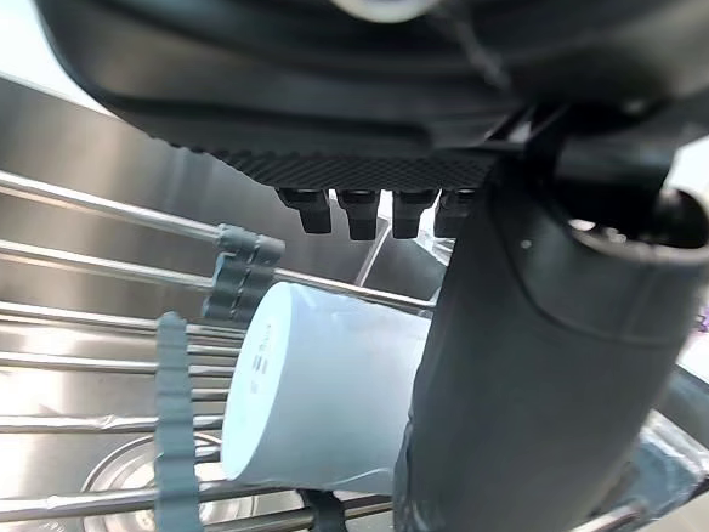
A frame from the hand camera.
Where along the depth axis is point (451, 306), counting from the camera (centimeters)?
6.0
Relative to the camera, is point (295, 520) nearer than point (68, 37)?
no
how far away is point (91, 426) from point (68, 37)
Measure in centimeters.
15.3
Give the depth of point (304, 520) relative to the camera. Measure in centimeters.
11.2
